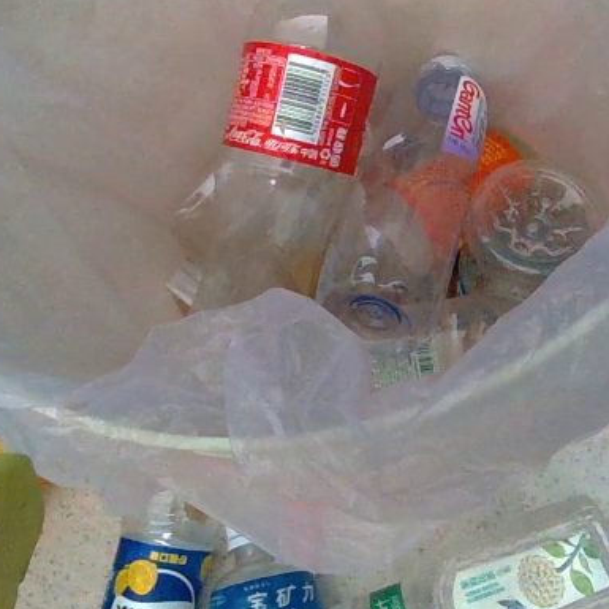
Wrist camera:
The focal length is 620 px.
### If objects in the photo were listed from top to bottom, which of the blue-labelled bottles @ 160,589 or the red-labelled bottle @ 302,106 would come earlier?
the red-labelled bottle

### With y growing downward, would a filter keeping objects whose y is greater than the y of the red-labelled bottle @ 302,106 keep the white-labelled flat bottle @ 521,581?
yes

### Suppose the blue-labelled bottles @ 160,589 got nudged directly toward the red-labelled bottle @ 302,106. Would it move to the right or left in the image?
right

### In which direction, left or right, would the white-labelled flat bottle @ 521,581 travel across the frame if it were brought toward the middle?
left

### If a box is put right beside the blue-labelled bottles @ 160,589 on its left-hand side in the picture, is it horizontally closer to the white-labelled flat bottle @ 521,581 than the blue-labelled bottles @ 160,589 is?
no

